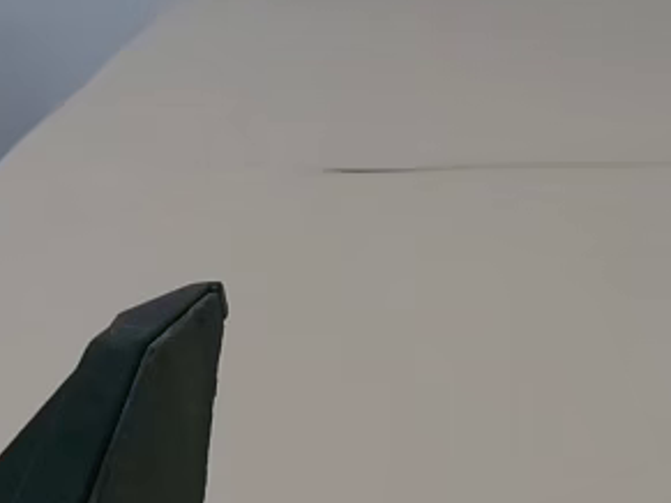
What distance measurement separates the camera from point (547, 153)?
44.7 cm

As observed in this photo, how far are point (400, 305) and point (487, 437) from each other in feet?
0.265

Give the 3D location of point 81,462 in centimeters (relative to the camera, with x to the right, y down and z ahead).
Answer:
(-2.3, 1.9, 8.4)

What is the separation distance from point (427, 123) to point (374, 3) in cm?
31.1

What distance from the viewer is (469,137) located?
47.6 cm

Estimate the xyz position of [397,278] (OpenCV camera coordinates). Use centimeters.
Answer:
(2.4, 1.0, 34.9)

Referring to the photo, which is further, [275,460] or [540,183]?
[540,183]

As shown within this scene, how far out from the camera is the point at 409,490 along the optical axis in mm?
244

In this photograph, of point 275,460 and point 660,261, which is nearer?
point 275,460

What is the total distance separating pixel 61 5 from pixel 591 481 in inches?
50.71

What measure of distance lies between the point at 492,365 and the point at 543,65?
334mm

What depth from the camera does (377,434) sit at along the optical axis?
0.266 m

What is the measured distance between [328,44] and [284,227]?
0.984 ft

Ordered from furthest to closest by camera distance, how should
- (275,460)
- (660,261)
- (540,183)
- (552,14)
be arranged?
(552,14) → (540,183) → (660,261) → (275,460)

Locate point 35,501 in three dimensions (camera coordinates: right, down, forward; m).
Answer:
(-0.026, 0.022, 0.081)

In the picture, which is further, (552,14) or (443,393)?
(552,14)

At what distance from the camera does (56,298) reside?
0.361 m

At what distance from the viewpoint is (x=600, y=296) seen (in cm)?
32.3

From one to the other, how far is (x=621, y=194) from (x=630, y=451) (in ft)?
0.580

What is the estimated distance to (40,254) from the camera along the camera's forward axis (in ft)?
1.300

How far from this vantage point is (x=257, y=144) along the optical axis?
0.496m

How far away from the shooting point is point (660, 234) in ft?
1.183

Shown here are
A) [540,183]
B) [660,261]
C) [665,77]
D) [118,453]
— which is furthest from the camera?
[665,77]
